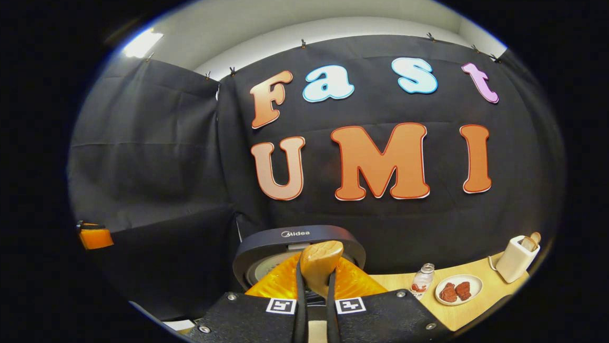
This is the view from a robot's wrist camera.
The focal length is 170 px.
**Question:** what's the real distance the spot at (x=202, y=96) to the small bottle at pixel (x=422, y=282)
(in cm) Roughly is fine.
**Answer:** Approximately 144 cm.

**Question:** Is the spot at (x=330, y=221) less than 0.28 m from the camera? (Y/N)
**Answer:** N.

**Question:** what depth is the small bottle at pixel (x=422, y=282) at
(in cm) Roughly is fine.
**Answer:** Approximately 27 cm.

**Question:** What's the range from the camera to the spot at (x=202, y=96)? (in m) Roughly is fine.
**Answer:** Approximately 0.83 m.

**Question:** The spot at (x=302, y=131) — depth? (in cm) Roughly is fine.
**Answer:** Approximately 70 cm.

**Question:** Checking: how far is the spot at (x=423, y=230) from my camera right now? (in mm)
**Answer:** Approximately 494 mm.

